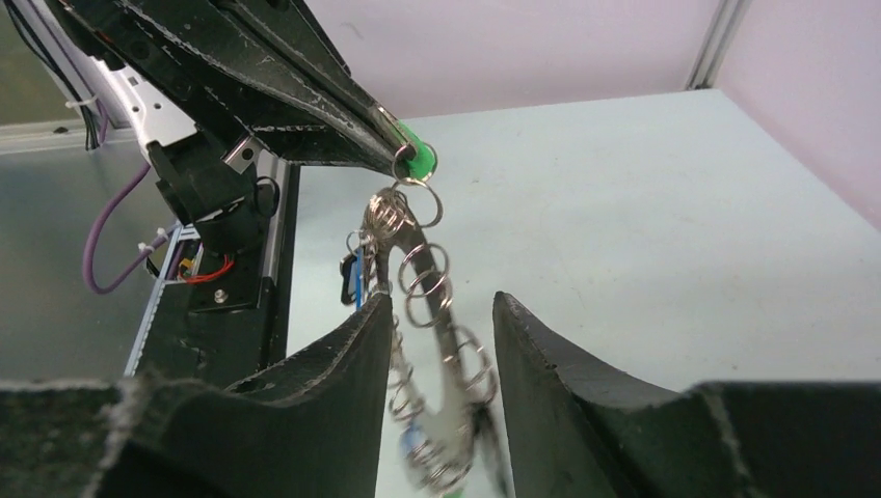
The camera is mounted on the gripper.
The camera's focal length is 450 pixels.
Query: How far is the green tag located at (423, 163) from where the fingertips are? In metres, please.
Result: 0.056
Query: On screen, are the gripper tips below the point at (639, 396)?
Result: no
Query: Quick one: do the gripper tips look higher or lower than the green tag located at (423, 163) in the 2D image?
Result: lower
